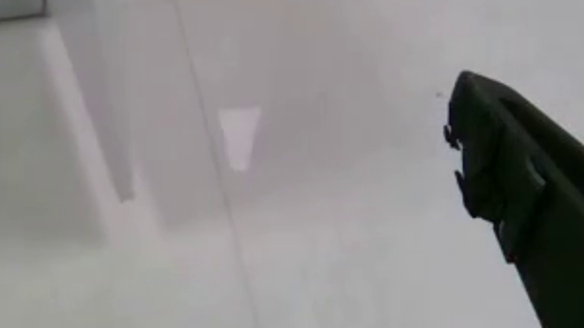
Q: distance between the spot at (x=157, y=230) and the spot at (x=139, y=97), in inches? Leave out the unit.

7.9

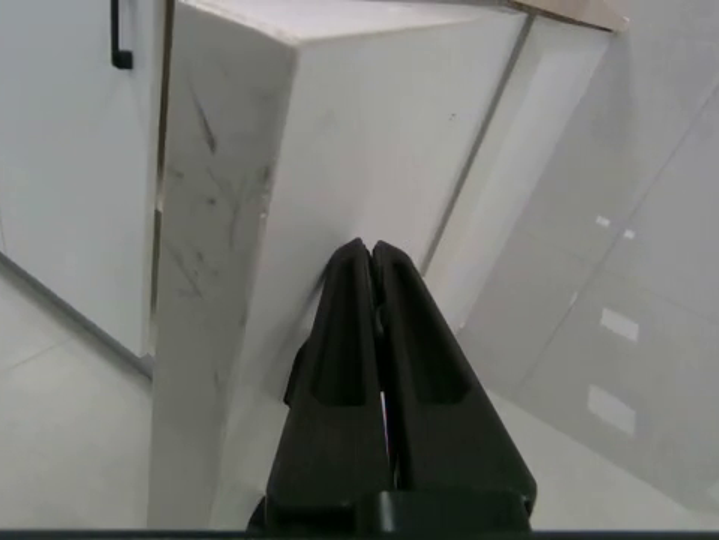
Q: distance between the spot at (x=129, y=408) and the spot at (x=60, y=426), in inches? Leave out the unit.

4.3

